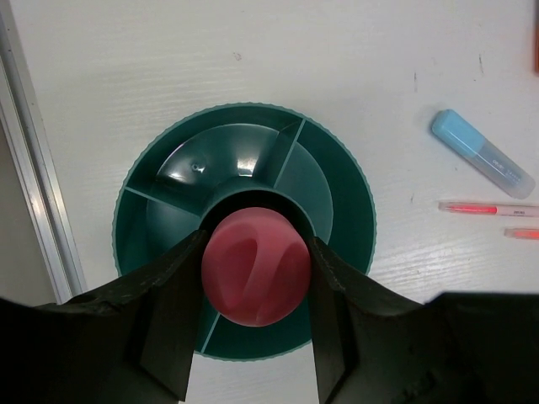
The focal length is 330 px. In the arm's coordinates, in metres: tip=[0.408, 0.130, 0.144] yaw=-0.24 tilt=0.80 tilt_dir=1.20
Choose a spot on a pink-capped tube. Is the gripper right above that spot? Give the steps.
Pink-capped tube: at (255, 271)
Where the gripper would land: (256, 241)
Offset right in the image: about -0.003 m
Offset up in the image: about -0.005 m
Image right, in the arm's axes = (cos(yaw), sin(yaw)) = (cos(-0.24), sin(-0.24)) = (0.971, -0.238)
Image up, in the arm's axes = (-sin(yaw), cos(yaw)) = (0.238, 0.971)
Move = offset right * image right + offset up * image up = -0.003 * (0.971, -0.238) + (-0.005) * (0.238, 0.971) = (-0.004, -0.004) m
Goal = tip + move = (0.408, 0.130) + (-0.004, -0.004) = (0.404, 0.126) m
Distance to move = sqrt((-0.004)^2 + (-0.004)^2) = 0.006 m
Lined up (within 0.02 m)? 0.006 < 0.02, so yes
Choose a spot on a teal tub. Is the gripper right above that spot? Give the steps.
Teal tub: at (349, 206)
Where the gripper would land: (256, 241)
Offset right in the image: about 0.067 m
Offset up in the image: about 0.010 m
Image right, in the arm's axes = (cos(yaw), sin(yaw)) = (cos(-0.24), sin(-0.24)) = (0.971, -0.238)
Image up, in the arm's axes = (-sin(yaw), cos(yaw)) = (0.238, 0.971)
Move = offset right * image right + offset up * image up = 0.067 * (0.971, -0.238) + 0.010 * (0.238, 0.971) = (0.067, -0.006) m
Goal = tip + move = (0.408, 0.130) + (0.067, -0.006) = (0.475, 0.124) m
Distance to move = sqrt(0.067^2 + (-0.006)^2) = 0.067 m
Lined up (within 0.02 m)? 0.067 >= 0.02, so no
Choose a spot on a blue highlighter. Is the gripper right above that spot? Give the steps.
Blue highlighter: at (482, 153)
Where the gripper would land: (256, 241)
Offset right in the image: about 0.208 m
Offset up in the image: about 0.051 m
Image right, in the arm's axes = (cos(yaw), sin(yaw)) = (cos(-0.24), sin(-0.24)) = (0.971, -0.238)
Image up, in the arm's axes = (-sin(yaw), cos(yaw)) = (0.238, 0.971)
Move = offset right * image right + offset up * image up = 0.208 * (0.971, -0.238) + 0.051 * (0.238, 0.971) = (0.214, 0.000) m
Goal = tip + move = (0.408, 0.130) + (0.214, 0.000) = (0.622, 0.130) m
Distance to move = sqrt(0.214^2 + 0.000^2) = 0.214 m
Lined up (within 0.02 m)? 0.214 >= 0.02, so no
